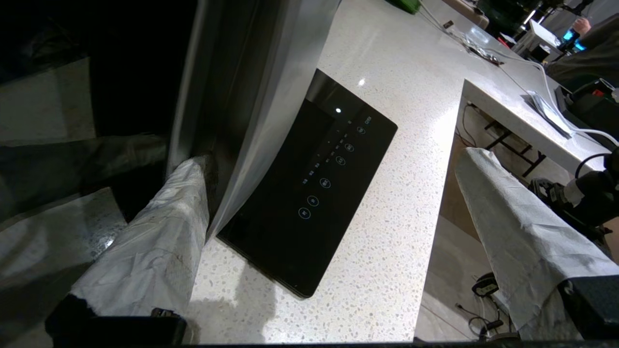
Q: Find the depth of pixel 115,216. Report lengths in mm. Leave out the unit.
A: 224
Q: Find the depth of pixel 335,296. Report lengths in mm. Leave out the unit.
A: 268
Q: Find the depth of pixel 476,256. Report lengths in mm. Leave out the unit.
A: 1494
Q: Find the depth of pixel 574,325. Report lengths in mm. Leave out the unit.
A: 67
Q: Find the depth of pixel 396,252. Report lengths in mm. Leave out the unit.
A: 328
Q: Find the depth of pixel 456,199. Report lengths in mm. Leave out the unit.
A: 1668
